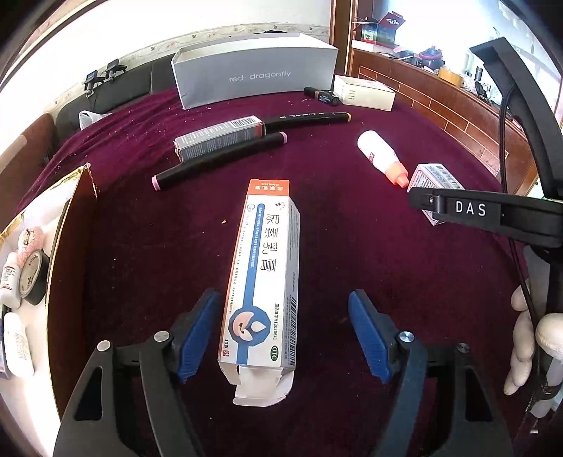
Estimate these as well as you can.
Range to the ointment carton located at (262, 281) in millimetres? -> Roughly 100 mm.
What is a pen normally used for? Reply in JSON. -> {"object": "pen", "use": "writing or drawing"}
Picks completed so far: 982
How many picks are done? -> So far, 982 picks have been completed.
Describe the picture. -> A robot gripper with blue-padded fingers reaches over a dark maroon cloth where small cartons, black pens or markers, a small tube and a grey box are laid out.
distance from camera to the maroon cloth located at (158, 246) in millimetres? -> Roughly 146 mm.
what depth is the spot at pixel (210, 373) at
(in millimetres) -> Roughly 99 mm.
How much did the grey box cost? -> Can't tell from the photo.
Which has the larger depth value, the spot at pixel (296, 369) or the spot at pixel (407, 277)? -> The spot at pixel (407, 277).
